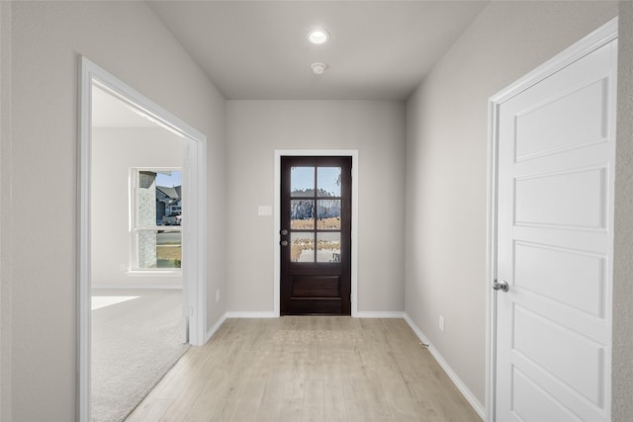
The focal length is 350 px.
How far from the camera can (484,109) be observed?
2.23 m

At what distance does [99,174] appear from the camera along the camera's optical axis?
5754 mm

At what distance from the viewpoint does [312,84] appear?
144 inches

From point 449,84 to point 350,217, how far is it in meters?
1.92

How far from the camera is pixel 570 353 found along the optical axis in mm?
1513

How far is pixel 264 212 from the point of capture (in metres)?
4.18

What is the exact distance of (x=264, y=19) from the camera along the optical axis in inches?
94.6

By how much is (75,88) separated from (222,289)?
2.84 m

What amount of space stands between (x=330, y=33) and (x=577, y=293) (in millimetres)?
2235

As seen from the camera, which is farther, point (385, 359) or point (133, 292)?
point (133, 292)

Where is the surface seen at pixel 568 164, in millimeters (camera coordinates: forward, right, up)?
(1505, 1085, 200)

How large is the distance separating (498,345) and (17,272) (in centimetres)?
240

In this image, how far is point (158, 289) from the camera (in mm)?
5664

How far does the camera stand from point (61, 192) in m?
1.52

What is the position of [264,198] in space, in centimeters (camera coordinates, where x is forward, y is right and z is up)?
(419, -62, 15)

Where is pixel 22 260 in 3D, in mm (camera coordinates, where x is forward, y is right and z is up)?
(1321, -1113, -187)

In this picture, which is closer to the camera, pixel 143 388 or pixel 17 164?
pixel 17 164

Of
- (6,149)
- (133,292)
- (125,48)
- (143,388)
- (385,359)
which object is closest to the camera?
(6,149)

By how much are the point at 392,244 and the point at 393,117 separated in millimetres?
1544

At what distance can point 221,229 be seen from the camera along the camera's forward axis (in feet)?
13.0

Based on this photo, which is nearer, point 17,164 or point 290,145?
point 17,164

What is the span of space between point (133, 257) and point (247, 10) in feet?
15.9

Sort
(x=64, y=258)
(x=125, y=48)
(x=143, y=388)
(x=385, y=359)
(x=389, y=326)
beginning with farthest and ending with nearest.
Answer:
(x=389, y=326) > (x=385, y=359) > (x=143, y=388) > (x=125, y=48) > (x=64, y=258)
